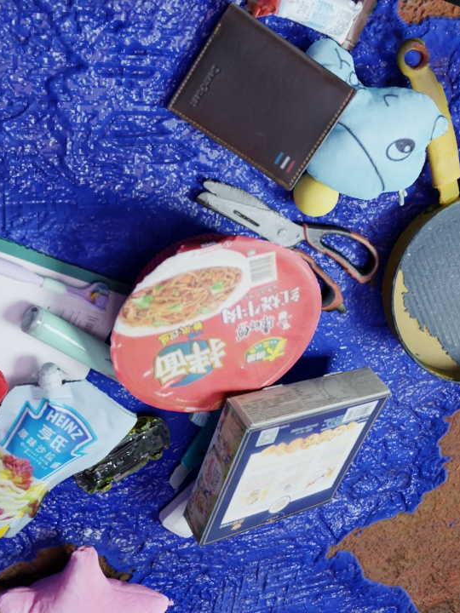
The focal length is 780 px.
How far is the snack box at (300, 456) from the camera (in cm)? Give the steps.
Edge pixels: (198, 542), (387, 387)
Actual size ≈ 25.0 cm
Size in pixels = √((387 - 198)² + (542 - 387)²) = 244 px
Depth = focal length × actual size / size in pixels = 780 × 25.0 / 244 = 79.9 cm
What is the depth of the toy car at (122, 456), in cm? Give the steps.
Edge pixels: (86, 493), (165, 422)
Actual size ≈ 10.4 cm
Size in pixels = √((165 - 86)² + (493 - 422)²) = 106 px
Depth = focal length × actual size / size in pixels = 780 × 10.4 / 106 = 76.5 cm
